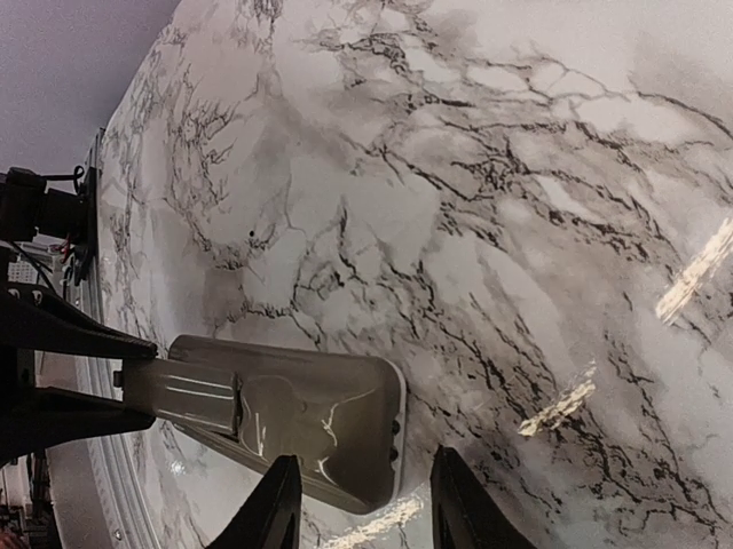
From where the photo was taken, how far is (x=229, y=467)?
164mm

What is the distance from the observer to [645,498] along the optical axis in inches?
2.66

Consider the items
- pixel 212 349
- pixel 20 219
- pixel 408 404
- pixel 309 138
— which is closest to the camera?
pixel 408 404

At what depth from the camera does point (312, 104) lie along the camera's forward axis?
0.569 feet

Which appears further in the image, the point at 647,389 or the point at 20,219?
the point at 20,219

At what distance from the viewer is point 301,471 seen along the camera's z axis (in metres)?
0.108

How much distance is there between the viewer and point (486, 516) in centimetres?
6.2

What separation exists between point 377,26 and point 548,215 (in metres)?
0.120

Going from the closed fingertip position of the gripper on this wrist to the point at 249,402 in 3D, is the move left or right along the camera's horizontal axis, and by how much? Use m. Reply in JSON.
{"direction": "left", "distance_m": 0.039}

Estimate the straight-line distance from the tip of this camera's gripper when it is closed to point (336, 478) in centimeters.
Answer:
1.4

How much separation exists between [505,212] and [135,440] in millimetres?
281

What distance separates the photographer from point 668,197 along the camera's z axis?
7.8 cm

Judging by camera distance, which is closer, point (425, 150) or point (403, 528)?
point (403, 528)

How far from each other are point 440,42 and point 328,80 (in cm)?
5.9

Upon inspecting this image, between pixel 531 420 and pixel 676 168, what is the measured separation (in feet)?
0.252

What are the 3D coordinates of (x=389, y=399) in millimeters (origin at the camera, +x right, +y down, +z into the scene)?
(9, 35, 104)

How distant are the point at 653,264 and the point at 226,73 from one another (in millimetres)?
274

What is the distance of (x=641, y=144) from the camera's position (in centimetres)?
8.4

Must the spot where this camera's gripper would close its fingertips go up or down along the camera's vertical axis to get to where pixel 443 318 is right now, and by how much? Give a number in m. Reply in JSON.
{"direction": "up", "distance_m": 0.037}

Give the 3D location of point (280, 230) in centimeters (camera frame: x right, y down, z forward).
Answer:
(-3.4, -1.8, 16.8)

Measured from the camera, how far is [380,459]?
102 mm

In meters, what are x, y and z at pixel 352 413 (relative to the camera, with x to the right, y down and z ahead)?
(-0.002, 0.039, 0.104)

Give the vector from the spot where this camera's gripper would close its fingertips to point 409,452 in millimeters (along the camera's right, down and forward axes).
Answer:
(14, 4, 18)

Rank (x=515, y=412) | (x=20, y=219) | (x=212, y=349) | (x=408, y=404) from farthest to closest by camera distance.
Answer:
(x=20, y=219), (x=212, y=349), (x=408, y=404), (x=515, y=412)

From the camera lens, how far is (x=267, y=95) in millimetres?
201

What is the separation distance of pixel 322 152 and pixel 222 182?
7.9 cm

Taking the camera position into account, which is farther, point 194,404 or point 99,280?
point 99,280
